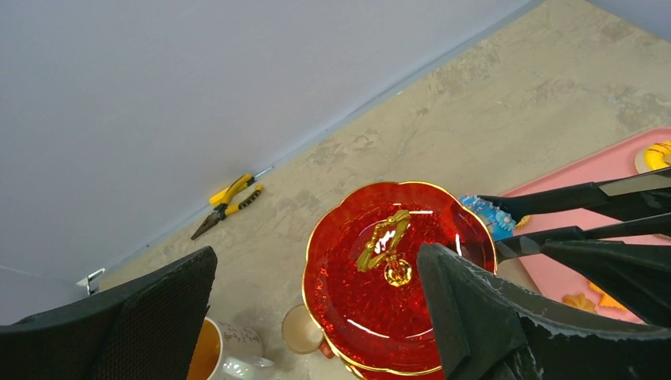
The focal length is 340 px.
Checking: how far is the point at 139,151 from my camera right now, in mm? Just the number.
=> 540
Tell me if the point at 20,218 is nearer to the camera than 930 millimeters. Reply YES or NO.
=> YES
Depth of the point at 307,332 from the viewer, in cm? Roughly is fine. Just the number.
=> 50
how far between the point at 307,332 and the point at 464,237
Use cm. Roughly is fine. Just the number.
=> 32
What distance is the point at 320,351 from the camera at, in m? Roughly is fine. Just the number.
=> 0.49
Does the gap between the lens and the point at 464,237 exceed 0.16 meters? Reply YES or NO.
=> YES
